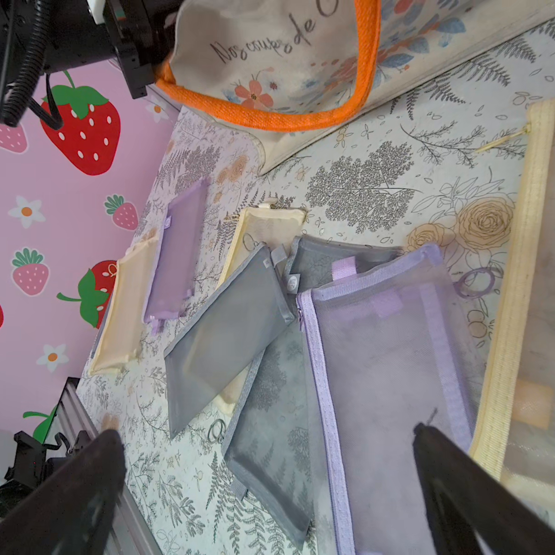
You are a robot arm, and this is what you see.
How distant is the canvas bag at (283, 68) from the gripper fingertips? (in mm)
approx 241 mm
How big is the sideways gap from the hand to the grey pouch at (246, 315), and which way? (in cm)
Roughly 2.8 cm left.
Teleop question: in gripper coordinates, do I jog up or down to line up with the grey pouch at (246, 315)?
The gripper should go down.
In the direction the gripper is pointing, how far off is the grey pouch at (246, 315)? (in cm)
25.0 cm ahead.
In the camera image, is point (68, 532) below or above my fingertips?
Point (68, 532) appears below the fingertips in the camera image.
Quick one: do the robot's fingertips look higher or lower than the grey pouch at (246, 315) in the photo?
In the photo, the robot's fingertips appear lower than the grey pouch at (246, 315).
